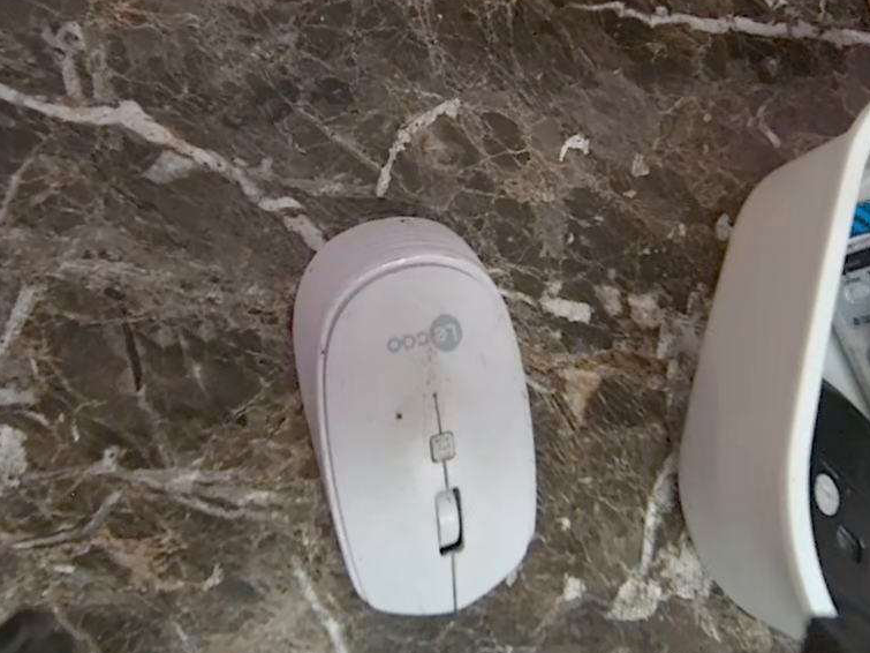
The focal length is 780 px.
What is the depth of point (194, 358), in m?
0.21
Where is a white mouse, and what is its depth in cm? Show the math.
Position in the image: (408, 348)
Edges: (312, 438), (526, 391)
Apparent size = √((526 - 312)² + (438 - 391)²) = 219 px
True size ≈ 5.7 cm
Depth = focal length × true size / apparent size = 780 × 5.7 / 219 = 20.3 cm
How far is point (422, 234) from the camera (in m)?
0.21
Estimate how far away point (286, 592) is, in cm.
20.4
